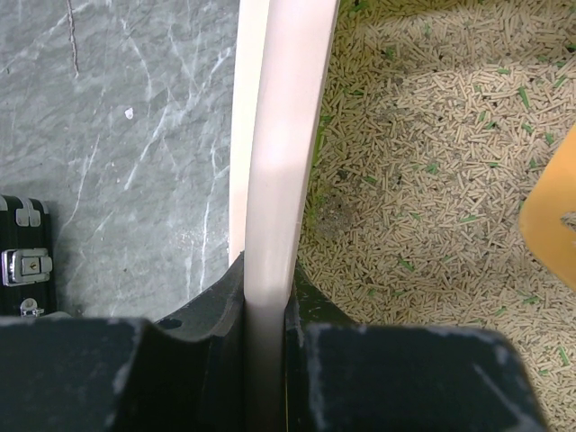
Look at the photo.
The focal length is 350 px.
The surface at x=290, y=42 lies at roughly 3in from the camera.
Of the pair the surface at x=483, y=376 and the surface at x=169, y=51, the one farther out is the surface at x=169, y=51.
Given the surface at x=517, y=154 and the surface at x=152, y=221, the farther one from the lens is the surface at x=152, y=221.
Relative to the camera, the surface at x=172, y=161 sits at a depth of 12in.
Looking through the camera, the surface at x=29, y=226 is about 11in away.
